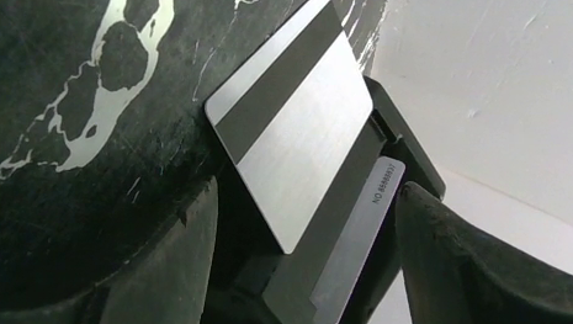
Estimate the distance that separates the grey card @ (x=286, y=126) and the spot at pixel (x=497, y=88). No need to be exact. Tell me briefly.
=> 32 cm
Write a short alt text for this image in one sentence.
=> A silver card with a dark stripe rests at an angle on a black holder, seen between two dark gripper fingers.
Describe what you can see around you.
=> I'm looking at a silvery card with a dark stripe, lying tilted over a black holder that has another striped card in it with a printed number. They are on a dark surface with pale, vein-like markings, and a plain whitish surface fills the right side. My two dark gripper fingers reach in from the bottom of the view.
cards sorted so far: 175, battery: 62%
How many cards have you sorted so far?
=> 175 cards
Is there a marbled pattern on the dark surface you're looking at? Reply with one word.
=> Yes
